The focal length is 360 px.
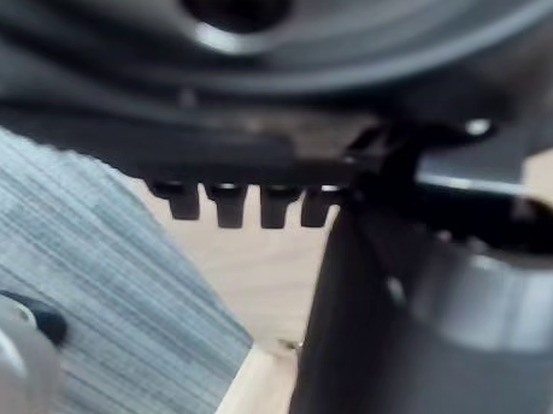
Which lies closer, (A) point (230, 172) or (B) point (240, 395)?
(A) point (230, 172)

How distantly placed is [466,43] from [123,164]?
0.181ft

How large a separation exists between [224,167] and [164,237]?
56.5 cm

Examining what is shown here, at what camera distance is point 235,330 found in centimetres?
63.0

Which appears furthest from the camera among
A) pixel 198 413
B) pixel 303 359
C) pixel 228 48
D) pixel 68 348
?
pixel 198 413

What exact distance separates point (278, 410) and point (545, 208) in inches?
24.89

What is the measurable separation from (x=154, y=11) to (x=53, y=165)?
0.588 meters

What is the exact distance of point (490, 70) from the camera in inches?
1.96

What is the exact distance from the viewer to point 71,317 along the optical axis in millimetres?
504

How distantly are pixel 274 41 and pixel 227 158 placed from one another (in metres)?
0.020

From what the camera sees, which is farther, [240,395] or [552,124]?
[240,395]

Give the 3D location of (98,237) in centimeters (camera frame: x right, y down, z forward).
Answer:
(-27.5, 4.9, 54.4)

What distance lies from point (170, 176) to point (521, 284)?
2.30 inches

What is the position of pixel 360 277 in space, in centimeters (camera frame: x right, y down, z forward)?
(1.1, 1.0, 4.8)

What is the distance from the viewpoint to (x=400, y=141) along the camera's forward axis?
5.4 cm

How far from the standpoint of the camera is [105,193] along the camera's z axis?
565 mm

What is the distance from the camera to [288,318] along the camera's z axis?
0.458m

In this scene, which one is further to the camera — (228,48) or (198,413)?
(198,413)

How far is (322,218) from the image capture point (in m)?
0.132

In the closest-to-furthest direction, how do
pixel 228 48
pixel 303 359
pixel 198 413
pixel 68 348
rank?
pixel 228 48 → pixel 303 359 → pixel 68 348 → pixel 198 413

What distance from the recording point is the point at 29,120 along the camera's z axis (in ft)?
0.166

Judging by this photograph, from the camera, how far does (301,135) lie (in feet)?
0.171

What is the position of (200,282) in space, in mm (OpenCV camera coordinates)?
(-134, 135, 617)
